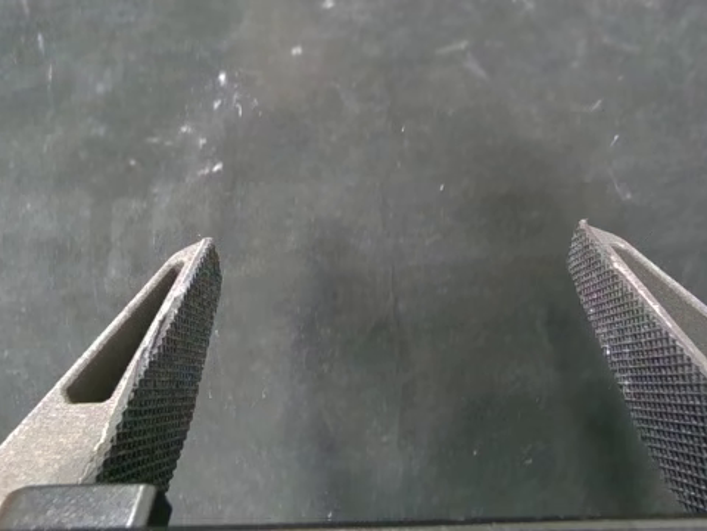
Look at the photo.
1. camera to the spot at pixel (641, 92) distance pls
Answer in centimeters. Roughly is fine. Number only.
22
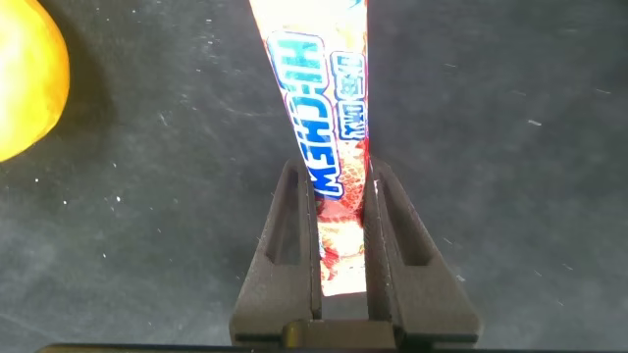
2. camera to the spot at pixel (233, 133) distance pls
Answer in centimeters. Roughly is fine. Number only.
12
